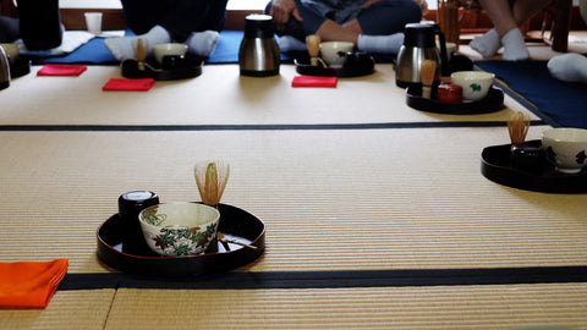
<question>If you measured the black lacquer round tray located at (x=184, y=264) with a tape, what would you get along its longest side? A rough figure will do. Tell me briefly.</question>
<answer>Around 0.3 metres long.</answer>
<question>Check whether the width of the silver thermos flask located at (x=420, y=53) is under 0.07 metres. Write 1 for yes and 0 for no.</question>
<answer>0</answer>
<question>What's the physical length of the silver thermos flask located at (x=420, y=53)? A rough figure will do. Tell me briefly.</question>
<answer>Around 0.2 metres, longest side.</answer>
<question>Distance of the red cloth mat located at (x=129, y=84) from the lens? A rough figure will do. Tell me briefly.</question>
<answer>3.0 metres or so.</answer>
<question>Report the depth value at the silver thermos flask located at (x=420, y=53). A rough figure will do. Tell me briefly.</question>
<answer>Estimated at 2.9 metres.</answer>
